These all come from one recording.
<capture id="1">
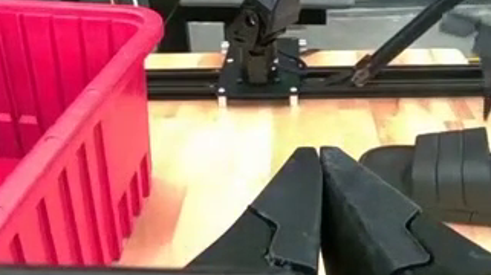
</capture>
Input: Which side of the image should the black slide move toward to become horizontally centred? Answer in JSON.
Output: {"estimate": "left"}
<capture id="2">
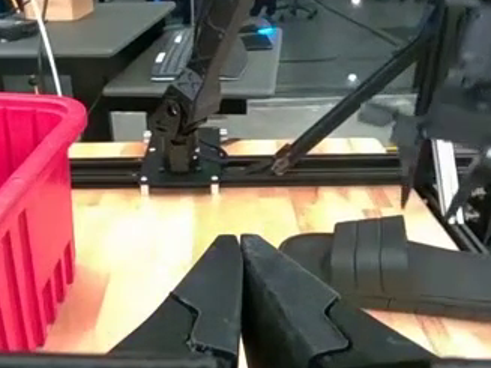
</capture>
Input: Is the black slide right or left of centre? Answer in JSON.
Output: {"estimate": "right"}
